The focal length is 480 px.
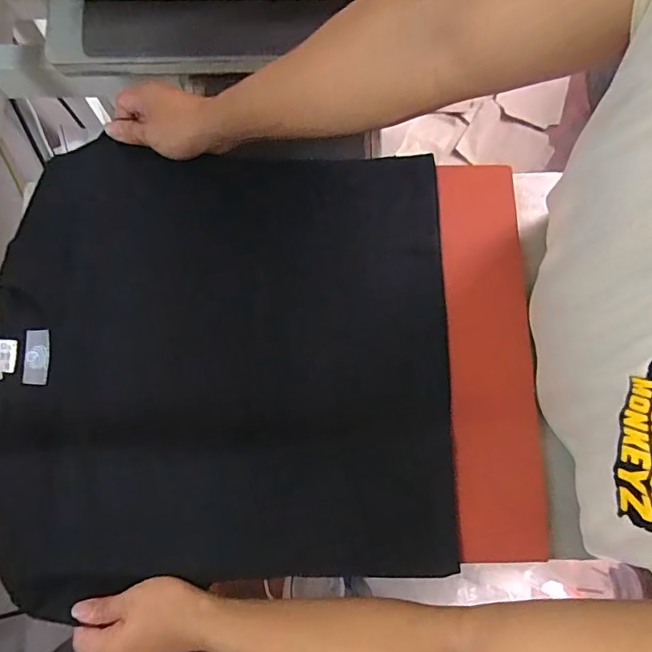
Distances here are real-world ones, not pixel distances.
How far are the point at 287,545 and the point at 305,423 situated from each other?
0.380ft

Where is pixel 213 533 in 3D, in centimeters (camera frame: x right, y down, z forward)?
(-10.8, 19.9, 44.4)

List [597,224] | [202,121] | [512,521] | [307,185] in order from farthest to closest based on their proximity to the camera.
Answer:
[307,185] → [202,121] → [512,521] → [597,224]

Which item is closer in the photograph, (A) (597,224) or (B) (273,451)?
(A) (597,224)

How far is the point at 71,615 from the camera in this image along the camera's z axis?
16.19 inches

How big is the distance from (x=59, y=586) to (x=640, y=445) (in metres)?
0.473

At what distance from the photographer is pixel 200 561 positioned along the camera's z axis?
43.5cm

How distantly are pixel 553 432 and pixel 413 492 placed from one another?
14.7 centimetres

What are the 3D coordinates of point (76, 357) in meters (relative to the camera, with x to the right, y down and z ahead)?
(-0.255, 0.034, 0.483)

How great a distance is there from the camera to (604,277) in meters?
0.299

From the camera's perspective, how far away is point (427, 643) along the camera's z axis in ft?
0.959

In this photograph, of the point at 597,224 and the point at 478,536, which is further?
the point at 478,536

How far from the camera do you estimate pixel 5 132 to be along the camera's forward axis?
919 millimetres

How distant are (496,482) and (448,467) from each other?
0.048 meters

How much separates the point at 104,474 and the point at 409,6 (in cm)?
46.4

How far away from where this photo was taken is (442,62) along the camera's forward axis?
361mm

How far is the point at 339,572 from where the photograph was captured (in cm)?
43.3

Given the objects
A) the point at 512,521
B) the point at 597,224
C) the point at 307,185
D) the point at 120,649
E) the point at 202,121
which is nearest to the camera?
the point at 597,224

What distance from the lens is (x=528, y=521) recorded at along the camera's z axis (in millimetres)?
439

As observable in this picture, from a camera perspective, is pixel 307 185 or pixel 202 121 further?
pixel 307 185

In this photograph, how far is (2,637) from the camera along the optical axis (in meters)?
0.764

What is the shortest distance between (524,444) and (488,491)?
0.059 meters

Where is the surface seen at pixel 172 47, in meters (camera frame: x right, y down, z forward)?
(-0.182, -0.327, 0.590)
